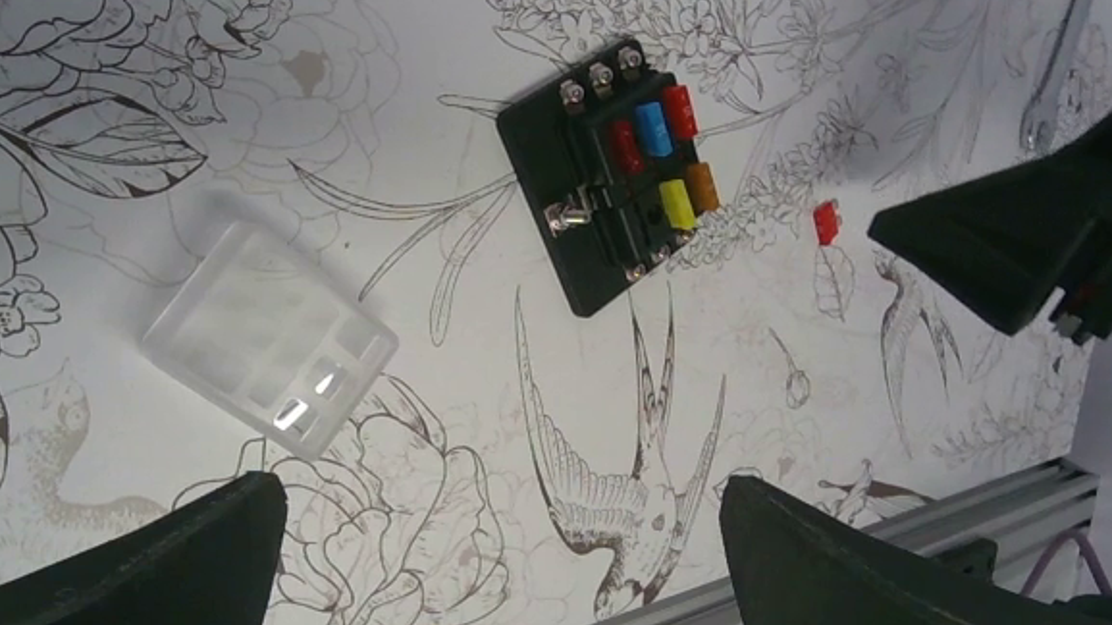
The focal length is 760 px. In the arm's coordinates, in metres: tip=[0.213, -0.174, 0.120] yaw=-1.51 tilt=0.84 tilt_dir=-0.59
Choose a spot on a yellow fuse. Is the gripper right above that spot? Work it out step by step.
Yellow fuse: pixel (677, 207)
Spot straight below the gripper: (302, 389)
Gap right in the image ~ 0.143 m
Gap up in the image ~ 0.055 m
Image right, in the arm's axes = (cos(yaw), sin(yaw)) = (cos(-1.51), sin(-1.51)) = (0.061, -0.998)
Image up, in the arm's axes = (-sin(yaw), cos(yaw)) = (0.998, 0.061)
Move = gap right * image right + gap up * image up = 0.143 * (0.061, -0.998) + 0.055 * (0.998, 0.061) = (0.064, -0.139) m
New position = tip + move = (0.213, -0.174) + (0.064, -0.139) = (0.277, -0.313) m
Length of the move = sqrt(0.064**2 + (-0.139)**2) = 0.153 m
Lined up (within 0.02 m)? 0.153 >= 0.02, so no
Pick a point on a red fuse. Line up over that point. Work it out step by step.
Red fuse: pixel (677, 107)
Spot straight below the gripper: (302, 389)
Gap right in the image ~ 0.139 m
Gap up in the image ~ 0.091 m
Image right, in the arm's axes = (cos(yaw), sin(yaw)) = (cos(-1.51), sin(-1.51)) = (0.061, -0.998)
Image up, in the arm's axes = (-sin(yaw), cos(yaw)) = (0.998, 0.061)
Move = gap right * image right + gap up * image up = 0.139 * (0.061, -0.998) + 0.091 * (0.998, 0.061) = (0.099, -0.133) m
New position = tip + move = (0.213, -0.174) + (0.099, -0.133) = (0.312, -0.307) m
Length of the move = sqrt(0.099**2 + (-0.133)**2) = 0.166 m
Lined up before moving (within 0.02 m)? 0.166 >= 0.02, so no
